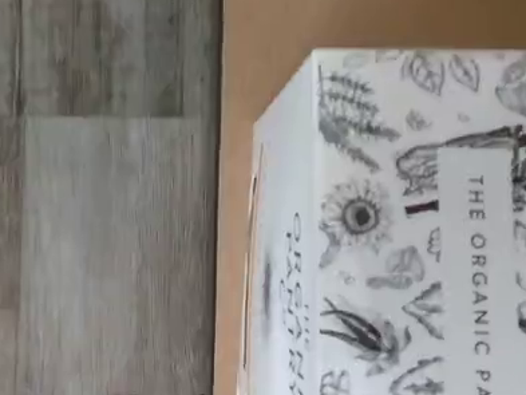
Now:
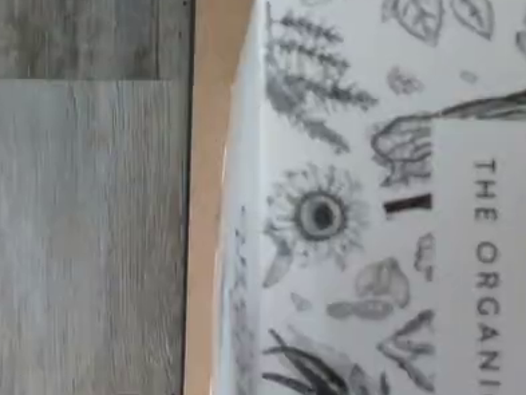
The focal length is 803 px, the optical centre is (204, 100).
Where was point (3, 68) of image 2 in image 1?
[46, 107]
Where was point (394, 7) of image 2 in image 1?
[409, 69]
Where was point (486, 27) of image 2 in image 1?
[474, 83]
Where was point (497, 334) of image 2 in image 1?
[486, 298]
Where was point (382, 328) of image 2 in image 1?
[405, 295]
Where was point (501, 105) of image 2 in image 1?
[486, 138]
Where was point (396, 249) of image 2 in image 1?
[415, 239]
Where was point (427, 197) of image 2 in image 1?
[435, 202]
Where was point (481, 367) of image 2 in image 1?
[475, 321]
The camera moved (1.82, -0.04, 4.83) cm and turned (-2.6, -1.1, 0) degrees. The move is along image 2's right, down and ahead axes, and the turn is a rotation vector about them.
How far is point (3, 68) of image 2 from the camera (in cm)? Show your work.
Match in image 1: (46, 107)
Lens distortion: small
With the camera's turn undone = (46, 107) rotated by (2.6, 1.1, 0) degrees = (62, 71)
Disparity in x = 62 - 3 = 59 px
Pixels from centre = 62 - 204 = -142 px
Depth = (focal length * move right - pixels from centre * move ahead) / disparity = (803 * 1.82 - (-142) * 4.83) / 59 = (1461.46 - (-685.86)) / 59 = 2147.32 / 59 = 36.4 cm
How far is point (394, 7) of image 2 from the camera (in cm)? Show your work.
Match in image 1: (409, 69)
Lens distortion: small
With the camera's turn undone = (409, 69) rotated by (2.6, 1.1, 0) degrees = (426, 32)
Disparity in x = 426 - 394 = 32 px
Pixels from centre = 426 - 204 = 222 px
Depth = (focal length * move right - pixels from centre * move ahead) / disparity = (803 * 1.82 - 222 * 4.83) / 32 = (1461.46 - 1072.26) / 32 = 389.2 / 32 = 12.2 cm
